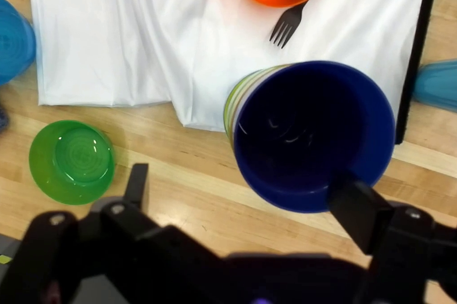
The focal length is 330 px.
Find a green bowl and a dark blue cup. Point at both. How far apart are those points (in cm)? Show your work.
Green bowl: pixel (71, 154), depth ≈ 48.8 cm
Dark blue cup: pixel (326, 133), depth ≈ 26.4 cm
Offset across the image ≈ 28.0 cm
Depth offset = 48.8 − 26.4 = 22.4 cm
Straight-line distance = √(offset across the image² + depth offset²) = √(28.0² + 22.4²) = 35.9 cm
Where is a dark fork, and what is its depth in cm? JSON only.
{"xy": [290, 19], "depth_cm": 41.8}
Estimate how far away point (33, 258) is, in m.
0.09
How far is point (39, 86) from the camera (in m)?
0.46
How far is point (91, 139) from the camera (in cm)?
48.1
